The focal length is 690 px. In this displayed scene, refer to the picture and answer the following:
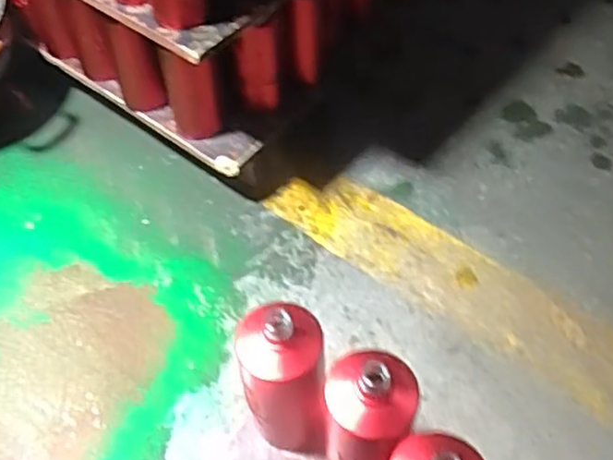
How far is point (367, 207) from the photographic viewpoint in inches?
42.50

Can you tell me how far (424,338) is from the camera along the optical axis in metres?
0.959

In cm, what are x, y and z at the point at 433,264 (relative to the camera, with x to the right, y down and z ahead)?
(18.6, 5.0, 101.8)

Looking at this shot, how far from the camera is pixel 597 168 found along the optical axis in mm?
1106

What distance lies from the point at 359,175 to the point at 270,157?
151mm

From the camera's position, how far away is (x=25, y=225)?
1.057 metres

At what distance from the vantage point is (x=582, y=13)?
4.374 ft

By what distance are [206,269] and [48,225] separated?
0.265 m

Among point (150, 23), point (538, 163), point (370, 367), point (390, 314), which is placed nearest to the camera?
point (370, 367)

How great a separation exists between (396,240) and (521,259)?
182 millimetres

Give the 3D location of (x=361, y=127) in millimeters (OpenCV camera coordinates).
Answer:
(90, -168, 1124)

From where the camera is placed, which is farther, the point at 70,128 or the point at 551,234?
the point at 70,128

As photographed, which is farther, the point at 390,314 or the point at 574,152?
the point at 574,152

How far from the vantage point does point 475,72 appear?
3.901ft

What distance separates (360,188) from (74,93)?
22.04 inches

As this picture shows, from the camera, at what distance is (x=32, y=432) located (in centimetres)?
88.1

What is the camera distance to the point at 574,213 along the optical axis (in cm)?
105.8

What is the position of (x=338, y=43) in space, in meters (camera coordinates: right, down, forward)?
(0.056, -0.325, 1.184)

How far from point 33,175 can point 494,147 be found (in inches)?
30.07

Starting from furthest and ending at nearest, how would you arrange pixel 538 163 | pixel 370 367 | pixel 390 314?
pixel 538 163 > pixel 390 314 > pixel 370 367

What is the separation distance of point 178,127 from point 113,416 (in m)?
0.447

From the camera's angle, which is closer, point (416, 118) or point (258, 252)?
point (258, 252)

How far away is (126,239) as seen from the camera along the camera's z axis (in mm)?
1064
